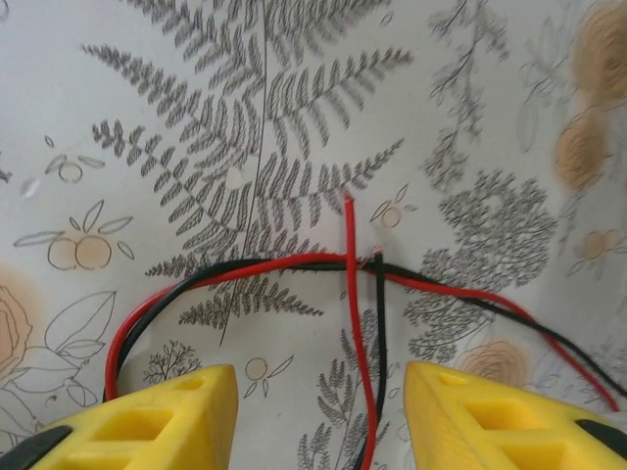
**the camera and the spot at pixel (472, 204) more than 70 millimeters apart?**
yep

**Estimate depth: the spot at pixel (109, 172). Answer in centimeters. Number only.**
11.4

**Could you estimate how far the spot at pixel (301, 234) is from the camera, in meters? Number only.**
0.133

